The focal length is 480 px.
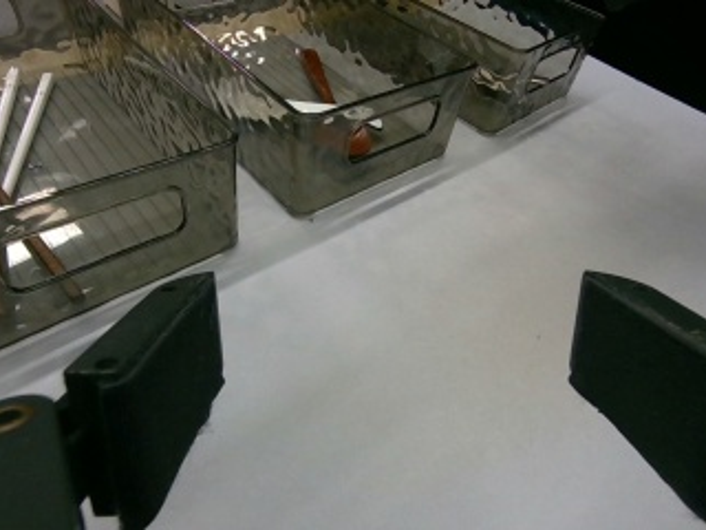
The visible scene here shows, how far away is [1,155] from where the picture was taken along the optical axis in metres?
0.31

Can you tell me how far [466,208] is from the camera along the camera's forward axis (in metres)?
0.35

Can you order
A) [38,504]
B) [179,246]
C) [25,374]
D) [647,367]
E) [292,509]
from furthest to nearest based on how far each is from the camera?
1. [179,246]
2. [25,374]
3. [292,509]
4. [647,367]
5. [38,504]

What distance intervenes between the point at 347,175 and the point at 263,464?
18.2cm

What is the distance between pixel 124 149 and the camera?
334mm

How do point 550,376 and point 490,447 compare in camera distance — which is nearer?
point 490,447

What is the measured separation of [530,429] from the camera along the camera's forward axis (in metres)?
0.24

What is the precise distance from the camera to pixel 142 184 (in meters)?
0.22

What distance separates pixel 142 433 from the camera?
0.217 feet

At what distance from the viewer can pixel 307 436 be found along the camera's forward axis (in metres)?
0.22

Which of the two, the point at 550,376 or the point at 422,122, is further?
the point at 422,122

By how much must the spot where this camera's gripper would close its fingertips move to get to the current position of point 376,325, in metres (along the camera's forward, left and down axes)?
(0.154, -0.002, 0.026)

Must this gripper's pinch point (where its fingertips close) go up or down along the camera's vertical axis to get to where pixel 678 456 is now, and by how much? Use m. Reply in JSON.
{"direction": "down", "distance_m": 0.023}

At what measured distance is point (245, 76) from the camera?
0.925 feet

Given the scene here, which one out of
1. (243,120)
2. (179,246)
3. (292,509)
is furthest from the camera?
(243,120)

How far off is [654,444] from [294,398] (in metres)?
0.18

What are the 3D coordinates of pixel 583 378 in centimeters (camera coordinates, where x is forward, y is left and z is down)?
(9.5, -4.6, 2.3)

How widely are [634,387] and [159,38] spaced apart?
382mm

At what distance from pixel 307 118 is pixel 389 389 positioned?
14.9 cm

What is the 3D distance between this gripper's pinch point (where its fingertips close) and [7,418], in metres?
0.08

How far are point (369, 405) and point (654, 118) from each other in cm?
45.4

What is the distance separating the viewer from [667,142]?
0.46 meters

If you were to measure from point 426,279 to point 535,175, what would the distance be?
159 mm

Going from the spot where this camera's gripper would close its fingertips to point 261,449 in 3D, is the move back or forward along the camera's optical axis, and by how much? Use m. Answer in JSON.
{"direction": "forward", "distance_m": 0.101}

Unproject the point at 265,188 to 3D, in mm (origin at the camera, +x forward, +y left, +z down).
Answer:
(327, 59, -52)

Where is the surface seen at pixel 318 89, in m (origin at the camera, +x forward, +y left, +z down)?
(0.419, 0.030, -0.153)

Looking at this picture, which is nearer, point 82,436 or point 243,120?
point 82,436
